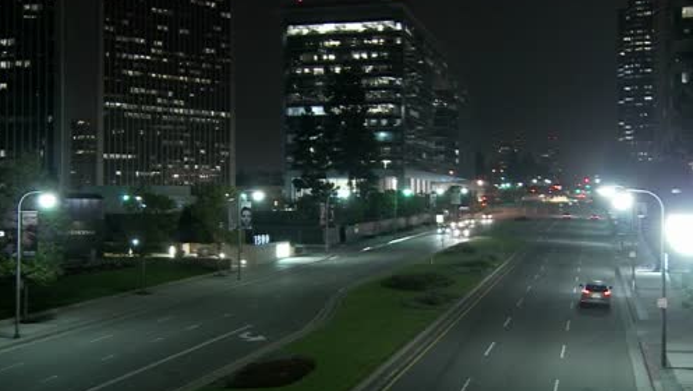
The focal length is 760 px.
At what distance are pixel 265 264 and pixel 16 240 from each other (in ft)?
115

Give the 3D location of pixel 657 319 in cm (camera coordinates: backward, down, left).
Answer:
(-4168, 678, -1708)

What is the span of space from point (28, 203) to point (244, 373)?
23.6 meters

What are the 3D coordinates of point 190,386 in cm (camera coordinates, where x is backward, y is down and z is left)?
(-2479, 620, 509)

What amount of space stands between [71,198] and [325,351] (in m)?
54.0

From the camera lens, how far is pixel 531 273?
64.7m

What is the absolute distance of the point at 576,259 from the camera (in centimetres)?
7626

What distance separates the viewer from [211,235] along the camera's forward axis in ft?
222

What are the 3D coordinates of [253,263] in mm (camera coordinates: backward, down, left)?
(-71040, 6336, 8761)

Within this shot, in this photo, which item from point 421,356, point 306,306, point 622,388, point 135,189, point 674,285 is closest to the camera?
point 622,388

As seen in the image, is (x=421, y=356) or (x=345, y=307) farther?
(x=345, y=307)

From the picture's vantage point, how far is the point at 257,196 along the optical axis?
67025 millimetres

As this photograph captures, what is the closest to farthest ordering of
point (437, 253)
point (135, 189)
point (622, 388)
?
point (622, 388) → point (135, 189) → point (437, 253)

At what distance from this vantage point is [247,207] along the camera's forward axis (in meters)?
61.9

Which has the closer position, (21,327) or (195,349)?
(195,349)

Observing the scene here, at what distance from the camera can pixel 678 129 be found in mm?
78898

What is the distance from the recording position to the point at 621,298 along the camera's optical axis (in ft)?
166

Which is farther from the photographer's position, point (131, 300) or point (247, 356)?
point (131, 300)

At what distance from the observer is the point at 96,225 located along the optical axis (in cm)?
7830

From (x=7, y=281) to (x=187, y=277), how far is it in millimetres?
15568

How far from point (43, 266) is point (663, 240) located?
31.7 m

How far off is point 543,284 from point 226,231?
91.5 feet

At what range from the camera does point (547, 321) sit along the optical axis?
39772mm
